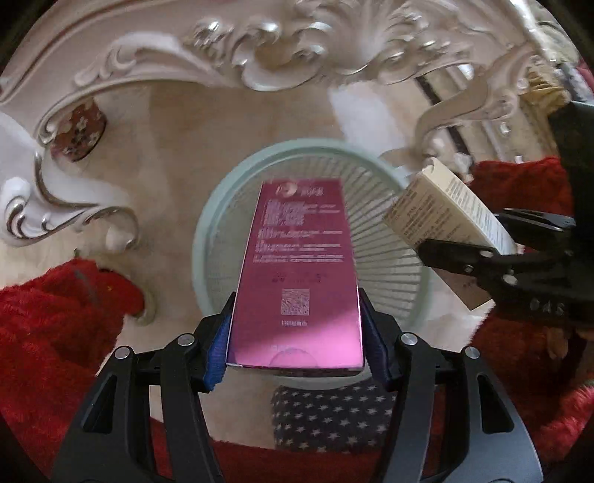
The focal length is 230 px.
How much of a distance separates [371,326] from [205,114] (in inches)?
21.34

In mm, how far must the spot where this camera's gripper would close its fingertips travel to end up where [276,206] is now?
56

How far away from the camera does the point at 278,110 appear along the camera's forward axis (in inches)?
18.50

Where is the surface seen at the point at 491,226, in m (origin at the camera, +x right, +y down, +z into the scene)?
(0.109, -0.008, 0.093)

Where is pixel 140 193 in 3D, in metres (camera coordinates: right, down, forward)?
(-0.331, -0.101, 0.397)

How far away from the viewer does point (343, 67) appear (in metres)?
0.154

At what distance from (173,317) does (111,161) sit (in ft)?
1.308

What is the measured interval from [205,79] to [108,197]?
0.233 metres

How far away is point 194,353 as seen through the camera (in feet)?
0.222

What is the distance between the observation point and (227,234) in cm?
22.8

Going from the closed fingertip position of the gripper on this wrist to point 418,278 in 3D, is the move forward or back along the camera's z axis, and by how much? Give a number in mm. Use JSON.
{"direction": "forward", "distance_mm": 102}

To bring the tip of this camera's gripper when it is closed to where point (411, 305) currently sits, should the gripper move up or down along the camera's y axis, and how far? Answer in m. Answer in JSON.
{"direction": "down", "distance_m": 0.037}

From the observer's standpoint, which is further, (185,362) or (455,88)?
(455,88)

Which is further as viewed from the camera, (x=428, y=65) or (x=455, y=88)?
(x=455, y=88)

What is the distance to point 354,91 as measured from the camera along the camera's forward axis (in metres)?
0.518

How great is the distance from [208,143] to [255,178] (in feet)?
0.981

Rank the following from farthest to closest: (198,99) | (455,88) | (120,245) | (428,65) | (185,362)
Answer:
(455,88), (198,99), (120,245), (428,65), (185,362)

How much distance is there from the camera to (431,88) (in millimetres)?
595

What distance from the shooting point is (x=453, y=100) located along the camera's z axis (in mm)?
311

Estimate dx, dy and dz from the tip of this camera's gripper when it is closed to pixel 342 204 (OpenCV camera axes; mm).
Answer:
(27, -56, 1)

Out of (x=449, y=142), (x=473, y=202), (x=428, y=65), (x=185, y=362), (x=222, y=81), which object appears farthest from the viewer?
(x=449, y=142)

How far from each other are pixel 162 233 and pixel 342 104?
1.700 feet

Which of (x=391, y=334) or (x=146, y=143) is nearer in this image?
(x=391, y=334)

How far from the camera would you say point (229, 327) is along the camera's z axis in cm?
8.7

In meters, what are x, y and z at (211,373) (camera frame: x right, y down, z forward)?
(-0.029, 0.045, 0.064)

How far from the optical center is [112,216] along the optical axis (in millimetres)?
273

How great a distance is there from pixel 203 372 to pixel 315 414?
0.194m
